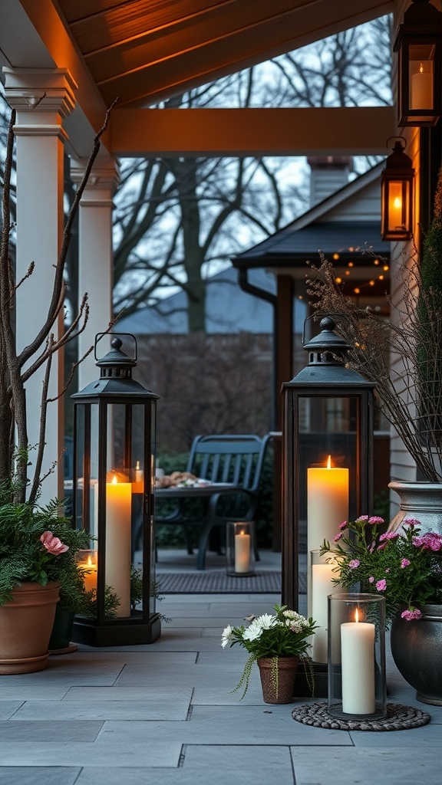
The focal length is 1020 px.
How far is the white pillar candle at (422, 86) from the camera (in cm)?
484.8
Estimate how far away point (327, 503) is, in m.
3.590
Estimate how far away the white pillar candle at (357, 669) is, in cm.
318.6
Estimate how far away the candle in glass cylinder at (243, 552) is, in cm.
712.1
